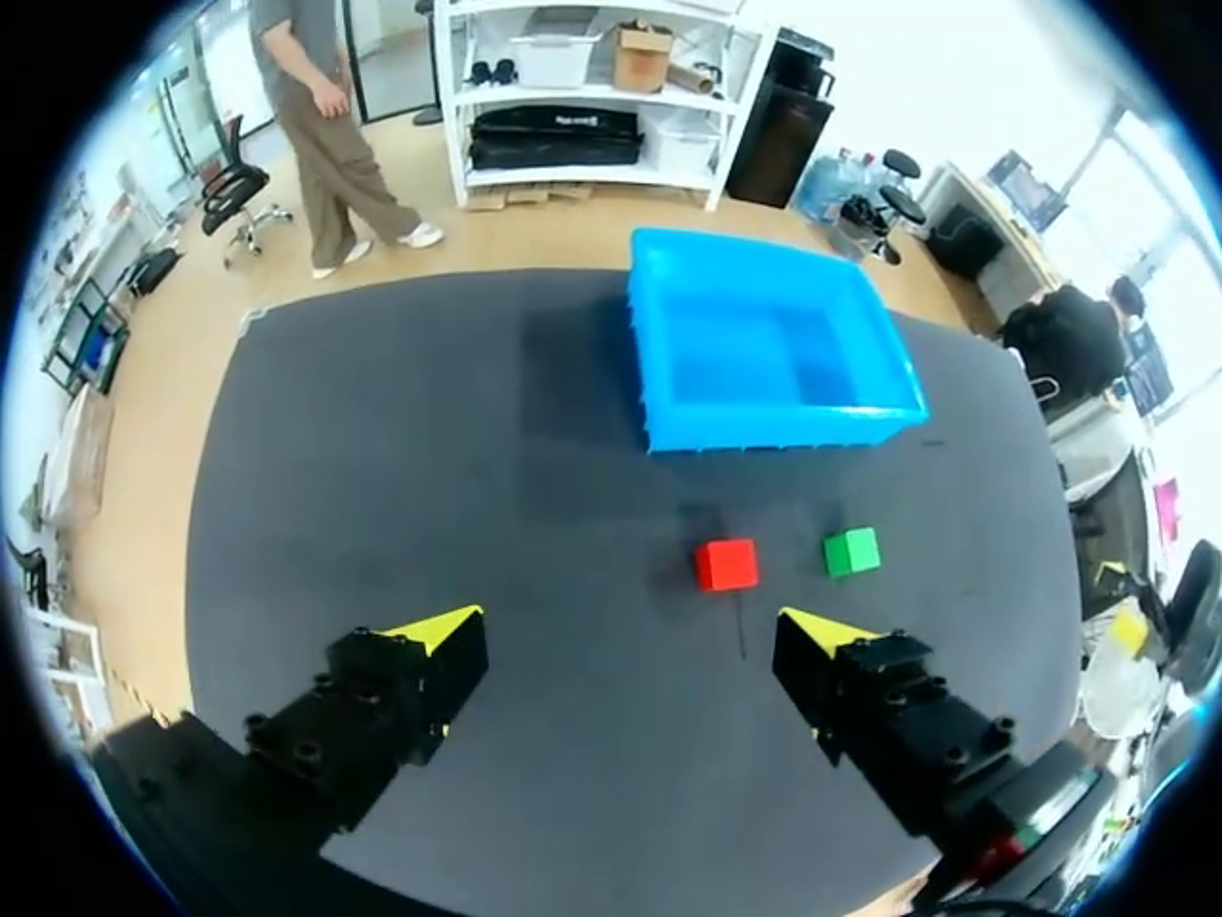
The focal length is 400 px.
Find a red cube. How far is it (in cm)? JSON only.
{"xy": [728, 568], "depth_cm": 23.4}
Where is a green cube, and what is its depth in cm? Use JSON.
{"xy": [850, 553], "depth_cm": 24.8}
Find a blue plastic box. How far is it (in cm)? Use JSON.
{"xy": [770, 344], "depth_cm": 33.4}
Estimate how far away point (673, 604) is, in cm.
24.9
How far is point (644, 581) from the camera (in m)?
0.252
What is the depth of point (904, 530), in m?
0.294
